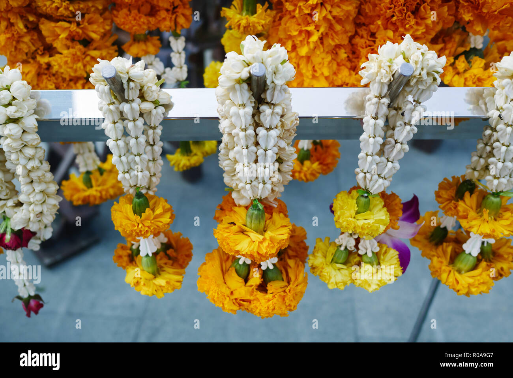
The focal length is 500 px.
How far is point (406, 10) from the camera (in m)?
0.454
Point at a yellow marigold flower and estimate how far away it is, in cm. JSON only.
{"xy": [251, 238], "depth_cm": 37.4}
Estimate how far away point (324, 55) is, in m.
0.480
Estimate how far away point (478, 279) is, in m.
0.436
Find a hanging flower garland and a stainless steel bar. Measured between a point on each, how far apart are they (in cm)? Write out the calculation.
Hanging flower garland: at (255, 191), depth ≈ 37.4 cm
Stainless steel bar: at (204, 115), depth ≈ 38.1 cm
Offset across the image ≈ 7.0 cm
Depth offset = 38.1 - 37.4 = 0.7 cm
Straight-line distance = √(offset across the image² + depth offset²) = √(7.0² + 0.7²) = 7.0 cm
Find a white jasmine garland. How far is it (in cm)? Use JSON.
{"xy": [257, 123], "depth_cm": 36.0}
